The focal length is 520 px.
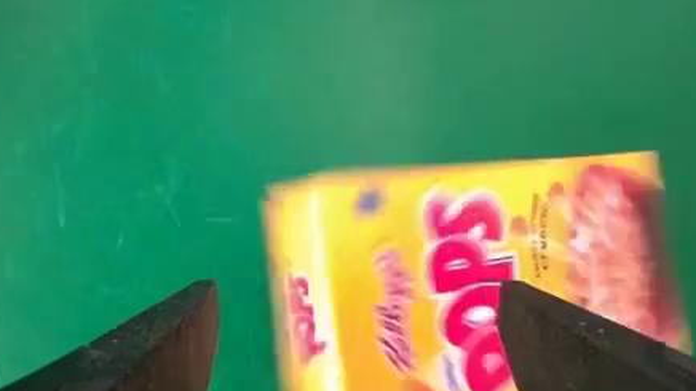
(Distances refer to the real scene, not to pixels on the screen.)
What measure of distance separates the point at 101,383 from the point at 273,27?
0.188 metres

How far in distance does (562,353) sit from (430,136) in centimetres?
14.6

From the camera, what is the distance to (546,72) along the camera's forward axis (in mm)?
225

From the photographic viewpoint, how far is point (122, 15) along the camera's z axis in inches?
8.68

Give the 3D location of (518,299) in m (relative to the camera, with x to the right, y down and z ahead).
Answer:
(0.032, 0.020, 0.100)

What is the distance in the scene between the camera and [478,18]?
0.226 meters

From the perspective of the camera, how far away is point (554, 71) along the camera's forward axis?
0.225 m

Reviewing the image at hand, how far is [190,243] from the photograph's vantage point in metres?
0.214

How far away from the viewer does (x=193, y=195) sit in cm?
21.5

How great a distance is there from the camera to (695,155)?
0.224 meters

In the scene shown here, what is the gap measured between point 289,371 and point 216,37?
0.475 feet

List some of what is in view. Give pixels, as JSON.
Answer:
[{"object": "yellow cereal box", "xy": [476, 296]}]

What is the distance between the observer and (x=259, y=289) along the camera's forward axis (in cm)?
21.3

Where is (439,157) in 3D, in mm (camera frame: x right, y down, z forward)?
(38, -16, 221)

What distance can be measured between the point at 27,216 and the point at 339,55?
0.150 m
